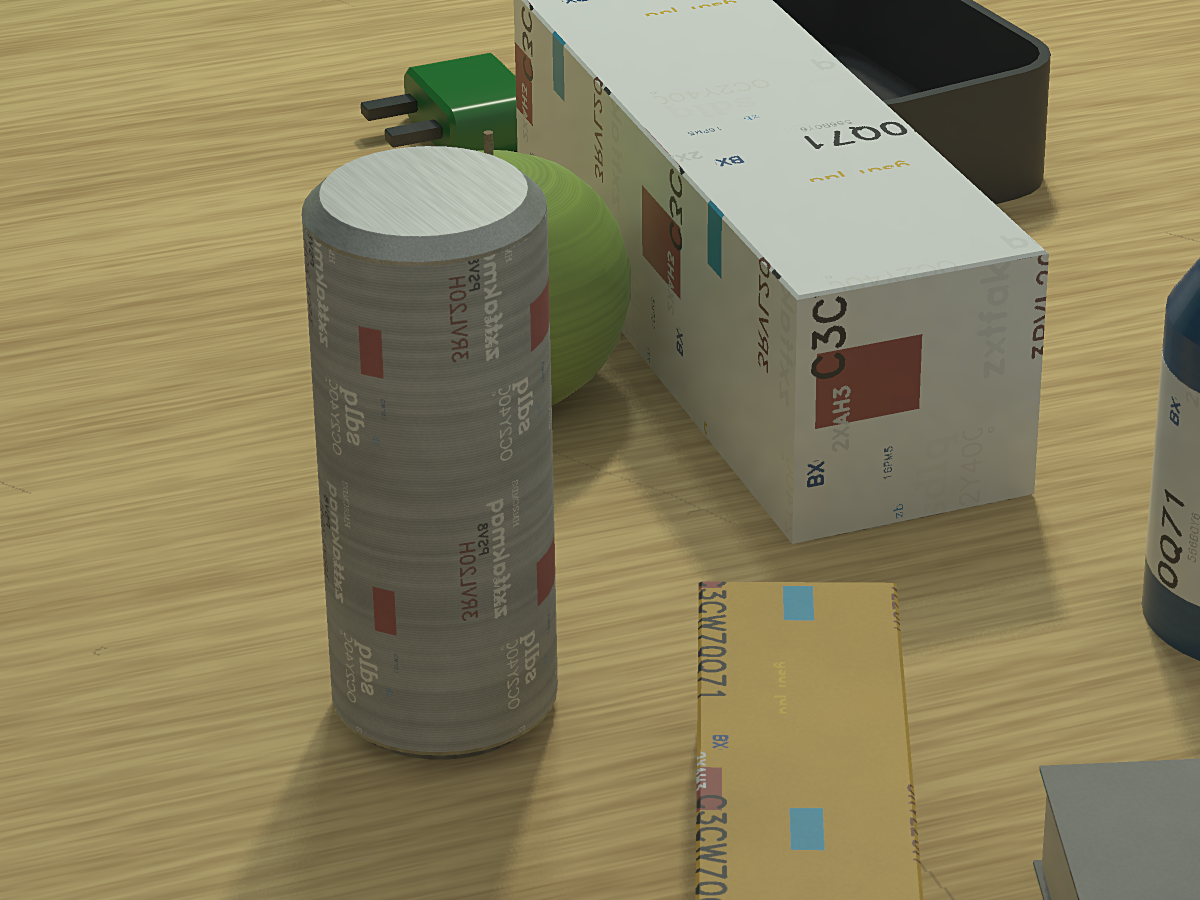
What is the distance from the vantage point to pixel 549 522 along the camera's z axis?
758mm

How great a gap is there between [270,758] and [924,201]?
226mm

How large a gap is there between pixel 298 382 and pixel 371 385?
21.1 centimetres

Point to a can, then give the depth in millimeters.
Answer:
[434, 447], 725 millimeters

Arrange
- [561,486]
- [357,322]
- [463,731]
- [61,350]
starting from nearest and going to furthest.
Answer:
1. [357,322]
2. [463,731]
3. [561,486]
4. [61,350]

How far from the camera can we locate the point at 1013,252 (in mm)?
834

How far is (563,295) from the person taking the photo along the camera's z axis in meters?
0.872

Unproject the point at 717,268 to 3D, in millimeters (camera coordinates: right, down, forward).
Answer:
(30, -47, 865)

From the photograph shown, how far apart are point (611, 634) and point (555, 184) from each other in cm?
13.5

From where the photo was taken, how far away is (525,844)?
2.436ft

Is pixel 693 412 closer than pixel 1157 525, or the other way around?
pixel 1157 525

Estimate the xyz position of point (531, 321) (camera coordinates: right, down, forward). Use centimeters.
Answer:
(-1.5, -2.8, 72.4)

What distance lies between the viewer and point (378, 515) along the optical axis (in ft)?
2.417

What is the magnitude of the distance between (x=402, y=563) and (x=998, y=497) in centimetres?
19.3

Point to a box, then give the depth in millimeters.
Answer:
(795, 259), 832 millimeters

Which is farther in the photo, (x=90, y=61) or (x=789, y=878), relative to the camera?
(x=90, y=61)

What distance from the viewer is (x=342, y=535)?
2.451 ft

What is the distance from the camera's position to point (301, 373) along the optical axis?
0.933 meters

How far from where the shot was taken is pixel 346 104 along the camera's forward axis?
1.091m
